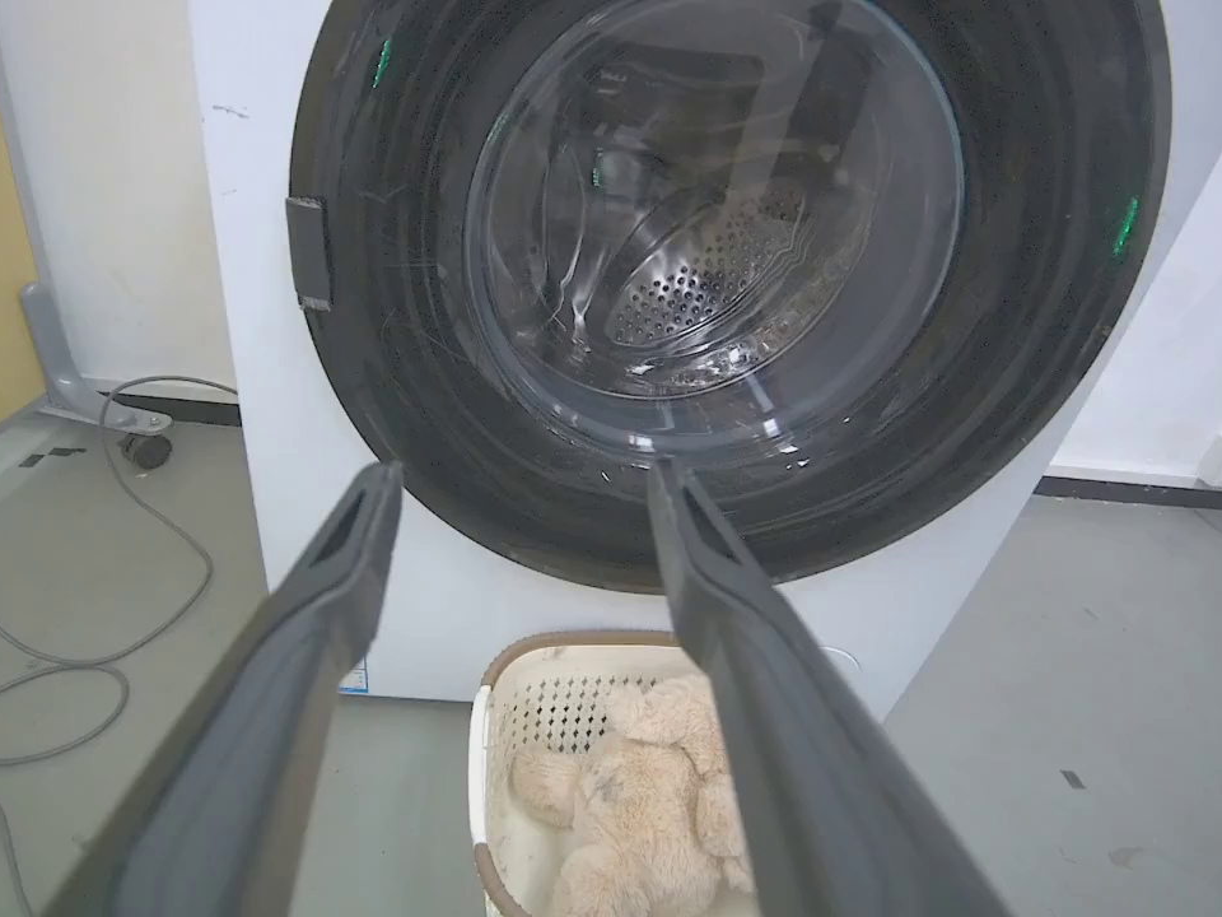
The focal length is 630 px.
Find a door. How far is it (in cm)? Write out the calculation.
Pixel: (388, 279)
Edges: (299, 297), (1127, 297)
Size in the image = 1127 - 299 = 828 px
Real size: about 48.7 cm
Distance from the camera = focal length * real size / size in the image = 630 * 48.7 / 828 = 37.1 cm
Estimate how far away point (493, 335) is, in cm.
43.9
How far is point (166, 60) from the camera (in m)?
0.804
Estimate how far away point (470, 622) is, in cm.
55.9
